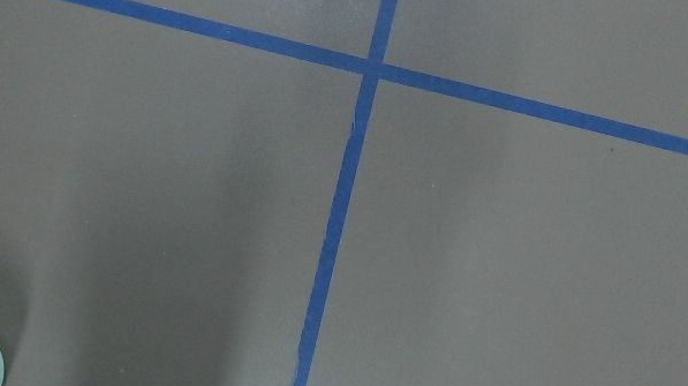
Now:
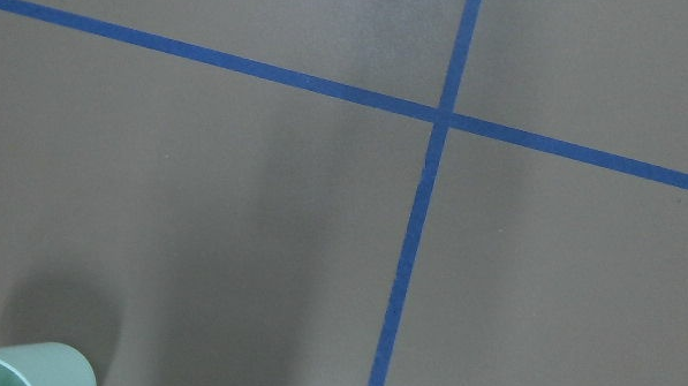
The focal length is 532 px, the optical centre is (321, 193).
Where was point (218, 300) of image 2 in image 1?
[137, 268]
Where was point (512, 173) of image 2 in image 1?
[445, 126]
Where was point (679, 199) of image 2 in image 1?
[611, 150]
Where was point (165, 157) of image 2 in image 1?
[73, 115]
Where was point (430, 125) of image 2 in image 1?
[360, 76]
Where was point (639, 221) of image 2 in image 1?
[572, 173]
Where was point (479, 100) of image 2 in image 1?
[411, 51]
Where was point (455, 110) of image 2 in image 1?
[385, 60]
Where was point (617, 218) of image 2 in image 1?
[550, 170]
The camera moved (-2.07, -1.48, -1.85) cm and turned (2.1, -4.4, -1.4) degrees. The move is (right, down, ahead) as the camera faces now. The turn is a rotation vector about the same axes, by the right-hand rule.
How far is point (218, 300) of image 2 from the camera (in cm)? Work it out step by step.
Match in image 1: (137, 268)
Lens distortion: small
Without the rotation = (137, 268) rotated by (-2.1, 4.4, 1.4) degrees = (179, 282)
Disparity in x = 179 − 218 = -39 px
Pixels from centre = 179 − 321 = -142 px
Depth = (focal length × move right − pixels from centre × move ahead) ÷ disparity = (532 × (-2.07) − (-142) × (-1.85)) ÷ (-39) = (-1101.24 − 262.7) ÷ (-39) = -1363.94 ÷ (-39) = 35.0 cm
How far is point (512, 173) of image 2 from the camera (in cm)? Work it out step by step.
Match in image 1: (445, 126)
Lens distortion: small
Without the rotation = (445, 126) rotated by (-2.1, 4.4, 1.4) degrees = (490, 148)
Disparity in y = 148 − 173 = -25 px
Pixels from centre = 148 − 193 = -45 px
Depth = (focal length × move down − pixels from centre × move ahead) ÷ disparity = (532 × (-1.48) − (-45) × (-1.85)) ÷ (-25) = (-787.36 − 83.25) ÷ (-25) = -870.61 ÷ (-25) = 34.8 cm
